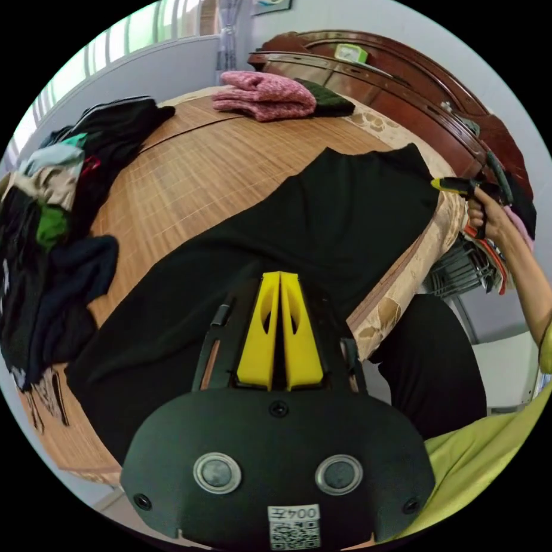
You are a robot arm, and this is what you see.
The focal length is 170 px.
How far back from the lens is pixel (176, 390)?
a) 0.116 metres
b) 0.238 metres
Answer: b
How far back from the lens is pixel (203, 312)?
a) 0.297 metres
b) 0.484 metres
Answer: a
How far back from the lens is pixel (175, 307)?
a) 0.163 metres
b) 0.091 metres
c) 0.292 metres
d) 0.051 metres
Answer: c
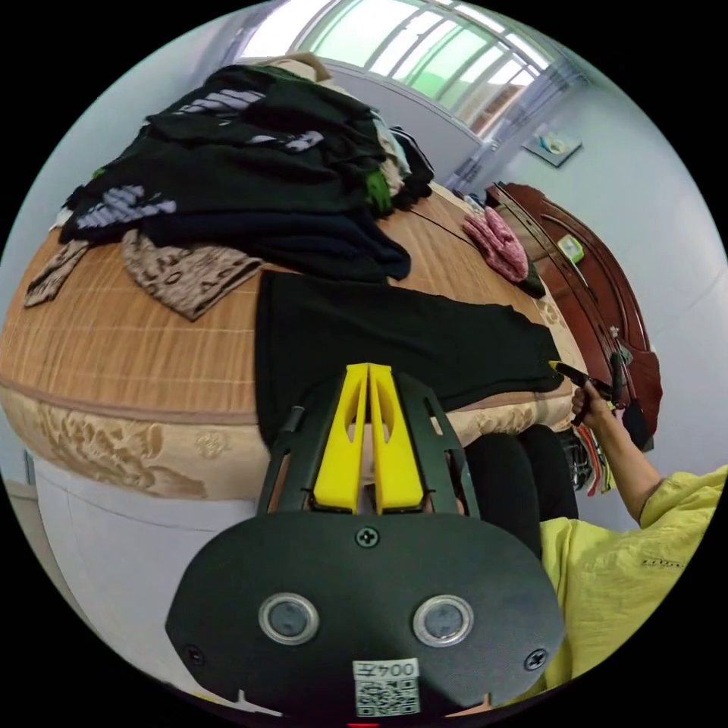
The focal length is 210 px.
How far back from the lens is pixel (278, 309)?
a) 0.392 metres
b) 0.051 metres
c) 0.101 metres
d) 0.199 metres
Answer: a
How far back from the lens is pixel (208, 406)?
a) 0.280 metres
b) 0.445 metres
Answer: a
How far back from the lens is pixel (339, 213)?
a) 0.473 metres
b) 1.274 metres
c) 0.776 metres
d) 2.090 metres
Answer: a
